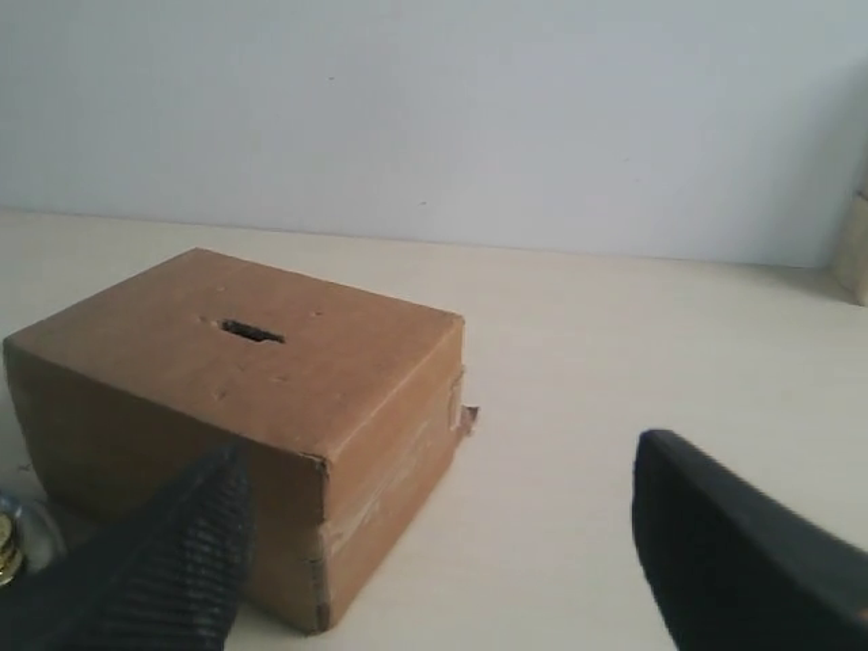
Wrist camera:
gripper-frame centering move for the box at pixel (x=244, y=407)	left by 3.2 in, then down by 2.8 in
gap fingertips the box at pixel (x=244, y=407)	7.4 in
